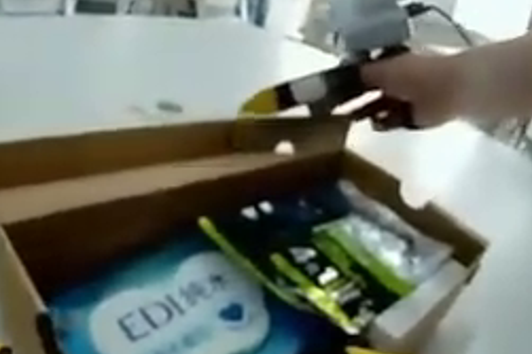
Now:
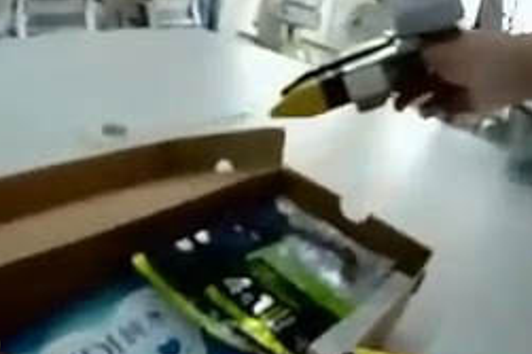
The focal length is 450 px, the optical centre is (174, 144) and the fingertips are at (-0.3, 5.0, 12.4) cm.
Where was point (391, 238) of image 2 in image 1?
[448, 227]
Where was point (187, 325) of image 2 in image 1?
[250, 291]
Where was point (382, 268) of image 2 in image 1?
[440, 254]
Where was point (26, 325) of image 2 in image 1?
[82, 280]
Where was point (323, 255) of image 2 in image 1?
[383, 236]
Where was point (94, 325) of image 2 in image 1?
[154, 284]
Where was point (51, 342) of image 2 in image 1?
[107, 298]
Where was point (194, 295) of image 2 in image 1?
[260, 261]
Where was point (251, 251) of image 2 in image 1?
[316, 224]
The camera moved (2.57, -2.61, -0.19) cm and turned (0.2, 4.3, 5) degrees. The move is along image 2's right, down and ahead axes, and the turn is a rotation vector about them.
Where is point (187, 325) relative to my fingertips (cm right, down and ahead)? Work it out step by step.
Same point in image 1: (250, 291)
Lens distortion: too large to triangulate
Depth ~ 26.2 cm
Right of the camera ~ 0.8 cm
Down from the camera ~ 11.2 cm
From the fingertips = (right, down, depth) - fingertips = (0.8, 11.2, 26.2) - (-0.3, 5.0, 12.4) = (1.1, 6.2, 13.8) cm
Would closing now pinch that exact spot? no
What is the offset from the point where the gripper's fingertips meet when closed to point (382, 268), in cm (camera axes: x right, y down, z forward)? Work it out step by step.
Same point in image 1: (440, 254)
Lens distortion: large, but it mostly cancels out here
With the camera's turn undone = (440, 254) rotated by (-0.2, -4.3, -5) degrees = (405, 230)
Shift in y = 230 - 268 = -38 px
Pixels from centre = 230 - 144 = 86 px
Depth = (focal length * move down - pixels from centre * move ahead) / shift = (450 * (-2.61) - 86 * (-0.19)) / (-38) = (-1174.5 - (-16.34)) / (-38) = -1158.16 / (-38) = 30.5 cm
Right of the camera ~ 15.7 cm
Down from the camera ~ 9.4 cm
From the fingertips = (right, down, depth) - fingertips = (15.7, 9.4, 30.5) - (-0.3, 5.0, 12.4) = (16.0, 4.4, 18.1) cm
Would closing now pinch that exact spot? no
